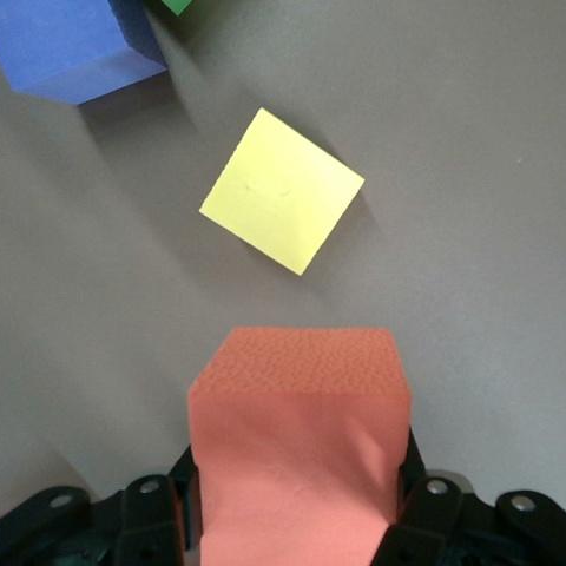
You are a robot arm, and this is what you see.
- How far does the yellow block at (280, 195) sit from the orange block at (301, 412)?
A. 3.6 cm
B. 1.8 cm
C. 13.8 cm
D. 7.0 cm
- C.
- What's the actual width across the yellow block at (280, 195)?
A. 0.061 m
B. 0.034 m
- A.
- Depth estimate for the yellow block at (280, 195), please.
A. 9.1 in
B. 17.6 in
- A.
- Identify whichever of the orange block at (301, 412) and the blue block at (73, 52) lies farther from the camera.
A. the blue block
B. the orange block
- A.
